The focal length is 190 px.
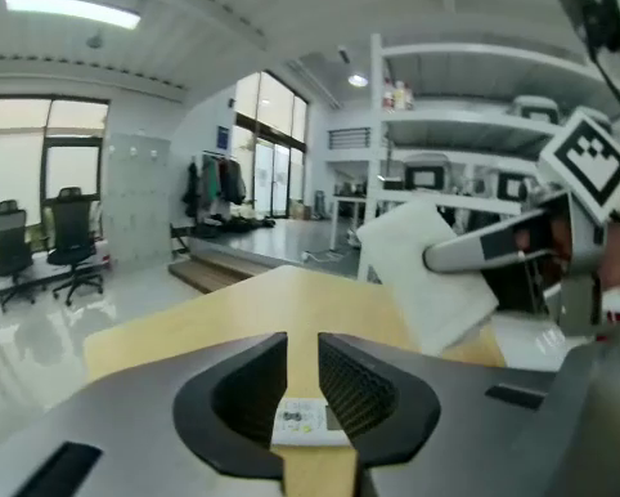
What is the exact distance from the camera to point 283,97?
475.4 cm

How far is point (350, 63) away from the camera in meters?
4.029

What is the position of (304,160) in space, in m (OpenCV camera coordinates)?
(-0.180, -2.950, 6.099)

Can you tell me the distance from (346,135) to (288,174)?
2518 mm

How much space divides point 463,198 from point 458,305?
2.923 ft

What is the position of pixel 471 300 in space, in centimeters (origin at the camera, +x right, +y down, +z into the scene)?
(14.2, 4.7, 14.1)

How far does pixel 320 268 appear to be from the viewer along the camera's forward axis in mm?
1911

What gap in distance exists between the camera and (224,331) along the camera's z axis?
1.026 ft

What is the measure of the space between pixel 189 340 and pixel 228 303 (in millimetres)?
140

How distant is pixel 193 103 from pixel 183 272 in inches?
110.22

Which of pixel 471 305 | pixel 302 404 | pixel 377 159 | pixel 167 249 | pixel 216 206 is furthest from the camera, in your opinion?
pixel 216 206

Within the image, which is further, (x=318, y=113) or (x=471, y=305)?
(x=318, y=113)

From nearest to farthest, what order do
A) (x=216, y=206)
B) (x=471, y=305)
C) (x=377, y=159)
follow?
1. (x=471, y=305)
2. (x=377, y=159)
3. (x=216, y=206)

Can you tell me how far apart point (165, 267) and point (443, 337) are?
3074 millimetres

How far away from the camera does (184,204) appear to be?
116.47 inches

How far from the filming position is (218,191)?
2988mm

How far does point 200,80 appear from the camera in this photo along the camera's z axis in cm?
217.4

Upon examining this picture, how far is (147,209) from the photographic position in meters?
2.156

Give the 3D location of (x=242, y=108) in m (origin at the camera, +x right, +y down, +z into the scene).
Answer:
(-1.561, -3.265, 3.757)

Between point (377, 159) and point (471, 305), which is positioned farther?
point (377, 159)

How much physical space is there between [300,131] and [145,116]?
181.90 inches

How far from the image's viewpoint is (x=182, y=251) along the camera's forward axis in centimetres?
285.0
